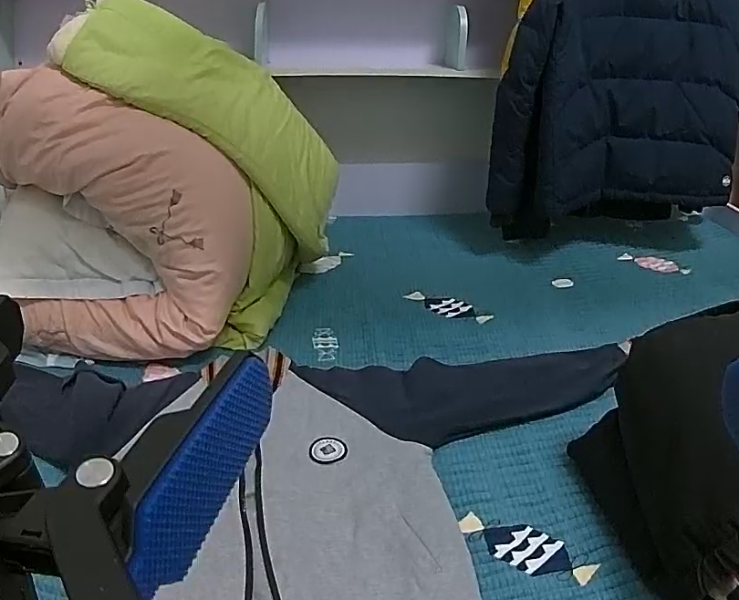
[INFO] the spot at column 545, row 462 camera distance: 68.0 cm.
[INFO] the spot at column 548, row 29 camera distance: 88.9 cm.
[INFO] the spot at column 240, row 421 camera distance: 11.9 cm.
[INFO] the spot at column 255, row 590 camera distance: 52.3 cm.
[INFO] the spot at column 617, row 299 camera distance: 103.3 cm.
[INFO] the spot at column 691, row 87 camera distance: 96.0 cm.
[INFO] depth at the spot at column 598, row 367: 81.9 cm.
